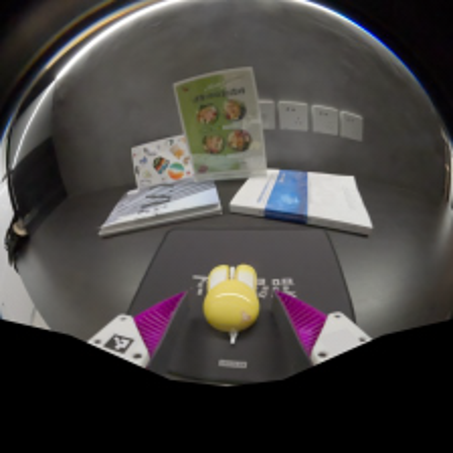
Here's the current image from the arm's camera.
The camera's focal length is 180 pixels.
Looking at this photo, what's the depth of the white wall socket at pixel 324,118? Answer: 39.3 cm.
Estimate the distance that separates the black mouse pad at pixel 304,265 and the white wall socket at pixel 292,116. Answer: 42.3 cm.
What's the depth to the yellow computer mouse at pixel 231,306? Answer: 15.0 cm.
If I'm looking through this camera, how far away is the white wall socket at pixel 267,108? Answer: 41.4 cm.
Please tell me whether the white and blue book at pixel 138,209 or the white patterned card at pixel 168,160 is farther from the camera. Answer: The white patterned card.
